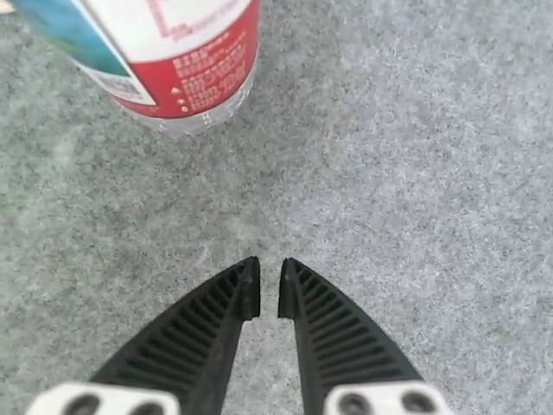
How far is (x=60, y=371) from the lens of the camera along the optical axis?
0.569 ft

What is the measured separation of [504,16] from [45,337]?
0.26m

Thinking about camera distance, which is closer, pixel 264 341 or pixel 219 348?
pixel 219 348

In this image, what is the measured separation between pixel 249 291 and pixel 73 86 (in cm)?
12.7

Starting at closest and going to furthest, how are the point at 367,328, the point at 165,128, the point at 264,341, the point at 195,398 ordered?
1. the point at 195,398
2. the point at 367,328
3. the point at 165,128
4. the point at 264,341

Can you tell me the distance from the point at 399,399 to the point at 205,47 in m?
0.09

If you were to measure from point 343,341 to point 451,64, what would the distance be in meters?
0.16

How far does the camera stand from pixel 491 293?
0.636 feet

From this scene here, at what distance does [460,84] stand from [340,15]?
6.8 centimetres

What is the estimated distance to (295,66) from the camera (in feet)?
0.60

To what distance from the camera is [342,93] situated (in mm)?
186

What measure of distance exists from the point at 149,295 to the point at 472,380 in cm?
16.1

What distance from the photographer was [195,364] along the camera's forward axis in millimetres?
85

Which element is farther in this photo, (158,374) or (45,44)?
(45,44)

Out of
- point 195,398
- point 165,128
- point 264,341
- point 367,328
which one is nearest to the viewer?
point 195,398

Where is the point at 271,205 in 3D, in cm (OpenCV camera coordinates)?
(-0.6, -0.1, 18.3)

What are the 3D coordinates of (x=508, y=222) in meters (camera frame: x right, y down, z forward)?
(0.111, 0.007, 0.195)

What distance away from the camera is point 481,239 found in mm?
193

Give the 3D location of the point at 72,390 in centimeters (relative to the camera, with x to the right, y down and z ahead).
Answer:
(-4.0, 3.4, 7.3)

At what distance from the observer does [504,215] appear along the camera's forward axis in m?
0.20

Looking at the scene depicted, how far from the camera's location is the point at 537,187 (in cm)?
19.6

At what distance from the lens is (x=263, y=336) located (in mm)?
183

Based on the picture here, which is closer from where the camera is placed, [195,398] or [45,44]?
[195,398]
